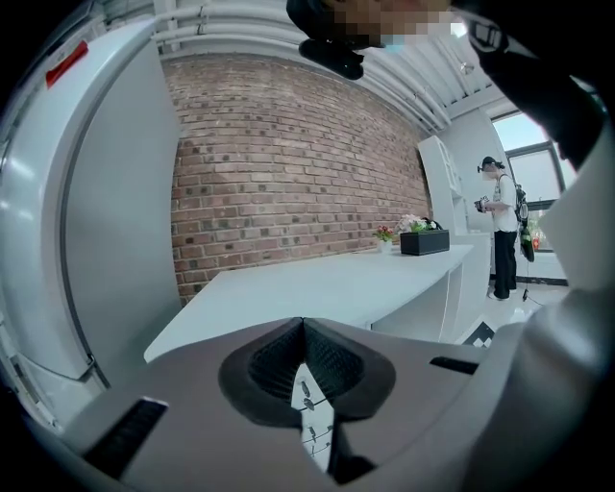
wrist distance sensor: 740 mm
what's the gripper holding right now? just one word nothing
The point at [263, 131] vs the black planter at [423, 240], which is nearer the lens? The black planter at [423, 240]
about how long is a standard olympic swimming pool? an olympic swimming pool is 50 metres long.
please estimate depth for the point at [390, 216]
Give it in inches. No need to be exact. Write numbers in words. Forty-five inches
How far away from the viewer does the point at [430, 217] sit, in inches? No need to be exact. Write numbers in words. Sixty inches
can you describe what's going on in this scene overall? it's an indoor room with a brick wall, a long white counter and a tall pale cabinet or fridge on the left. there are some flowers and a dark box on the counter, and a person in a cap and white top is standing near a window on the right. part of another person is visible close to the camera at the top.
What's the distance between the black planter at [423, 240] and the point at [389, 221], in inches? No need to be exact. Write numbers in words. Twenty-seven inches
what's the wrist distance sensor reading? it reads 740 mm
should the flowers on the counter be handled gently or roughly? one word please gently
